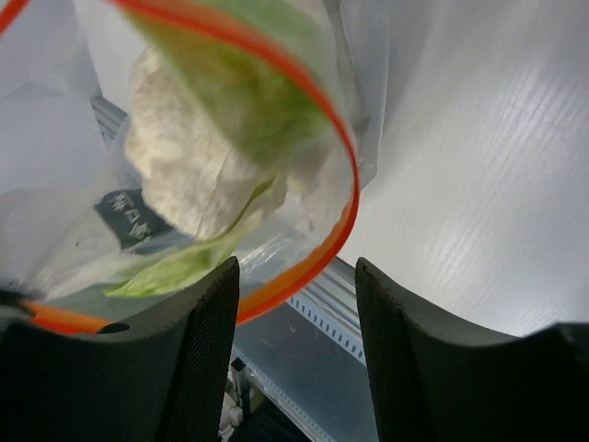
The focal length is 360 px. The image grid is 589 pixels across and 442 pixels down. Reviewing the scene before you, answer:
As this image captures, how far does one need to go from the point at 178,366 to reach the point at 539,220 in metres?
0.269

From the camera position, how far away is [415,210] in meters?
0.313

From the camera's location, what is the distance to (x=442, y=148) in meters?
0.269

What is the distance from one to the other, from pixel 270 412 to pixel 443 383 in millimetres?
1110

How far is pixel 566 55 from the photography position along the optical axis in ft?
0.642

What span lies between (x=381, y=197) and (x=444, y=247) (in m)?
0.071

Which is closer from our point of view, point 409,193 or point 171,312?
point 171,312

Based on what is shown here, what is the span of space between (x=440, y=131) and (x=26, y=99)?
683mm

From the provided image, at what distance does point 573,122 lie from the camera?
208 mm

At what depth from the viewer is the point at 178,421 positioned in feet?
0.235

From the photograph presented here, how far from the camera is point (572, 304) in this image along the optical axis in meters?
0.260

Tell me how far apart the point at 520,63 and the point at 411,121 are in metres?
0.080

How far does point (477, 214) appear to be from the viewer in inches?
10.88

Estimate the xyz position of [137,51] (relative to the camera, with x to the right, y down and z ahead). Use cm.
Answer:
(-20.3, -21.8, 47.7)

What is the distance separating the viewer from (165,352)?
64mm

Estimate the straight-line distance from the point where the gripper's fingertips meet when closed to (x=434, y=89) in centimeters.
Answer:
18.0

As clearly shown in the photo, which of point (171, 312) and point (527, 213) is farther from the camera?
point (527, 213)

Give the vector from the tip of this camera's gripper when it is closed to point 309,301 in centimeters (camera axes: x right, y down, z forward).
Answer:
(2.8, 10.5, 34.7)

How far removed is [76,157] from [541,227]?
80.5 centimetres

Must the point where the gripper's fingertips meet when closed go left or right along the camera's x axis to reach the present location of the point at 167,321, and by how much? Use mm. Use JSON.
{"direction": "left", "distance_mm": 27}

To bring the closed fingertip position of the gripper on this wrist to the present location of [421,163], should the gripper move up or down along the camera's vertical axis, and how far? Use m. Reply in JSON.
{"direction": "up", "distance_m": 0.059}

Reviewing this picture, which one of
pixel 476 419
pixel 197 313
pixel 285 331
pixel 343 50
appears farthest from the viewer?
pixel 285 331

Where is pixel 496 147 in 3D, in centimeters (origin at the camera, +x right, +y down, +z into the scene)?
(14.4, -4.6, 24.3)

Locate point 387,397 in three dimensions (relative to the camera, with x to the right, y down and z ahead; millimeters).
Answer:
(24, 45, 86)

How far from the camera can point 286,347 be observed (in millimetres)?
619

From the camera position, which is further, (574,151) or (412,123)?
(412,123)

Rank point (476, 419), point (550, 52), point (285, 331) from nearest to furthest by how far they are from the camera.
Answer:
1. point (476, 419)
2. point (550, 52)
3. point (285, 331)
